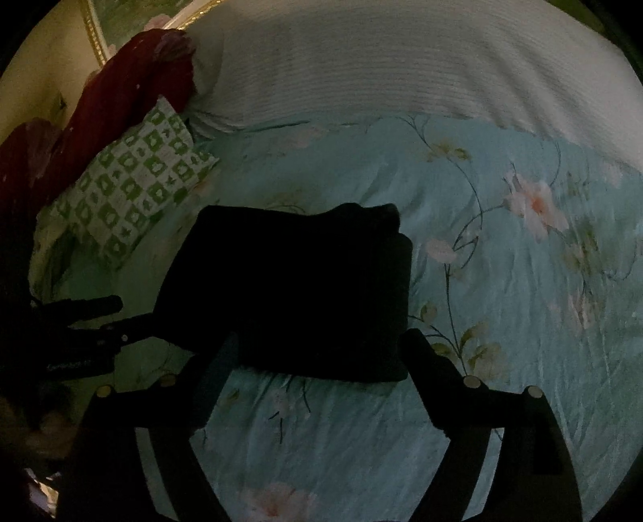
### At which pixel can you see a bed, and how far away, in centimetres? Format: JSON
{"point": [502, 281], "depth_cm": 18}

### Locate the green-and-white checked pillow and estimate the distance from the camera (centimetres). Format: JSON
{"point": [132, 189], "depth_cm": 35}

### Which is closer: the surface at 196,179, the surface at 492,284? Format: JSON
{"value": "surface at 492,284"}

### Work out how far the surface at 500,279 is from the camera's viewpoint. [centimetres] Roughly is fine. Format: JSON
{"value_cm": 18}

